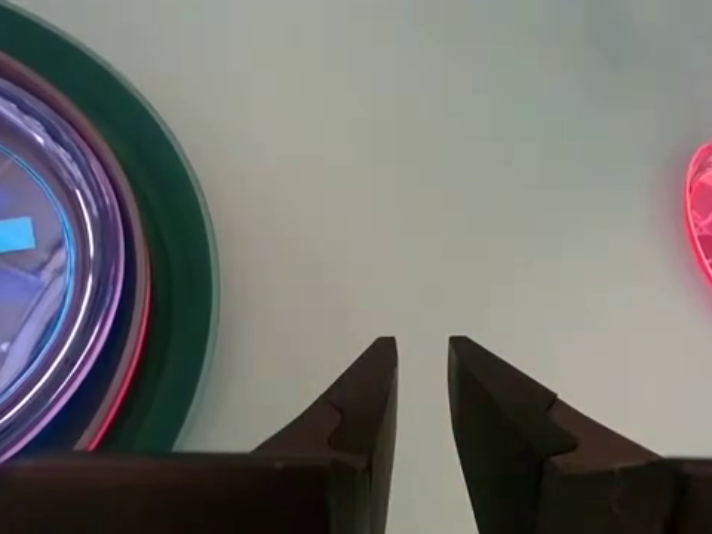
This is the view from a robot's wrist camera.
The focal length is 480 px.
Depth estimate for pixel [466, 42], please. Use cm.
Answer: About 30.5 cm.
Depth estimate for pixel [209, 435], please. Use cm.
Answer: About 19.3 cm.
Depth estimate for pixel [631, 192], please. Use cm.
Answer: About 30.9 cm.
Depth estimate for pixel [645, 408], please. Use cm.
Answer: About 25.9 cm.
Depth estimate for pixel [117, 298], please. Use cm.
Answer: About 16.7 cm.
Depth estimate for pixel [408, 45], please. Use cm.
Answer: About 29.0 cm.
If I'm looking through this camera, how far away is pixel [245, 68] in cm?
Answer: About 25.1 cm from the camera.
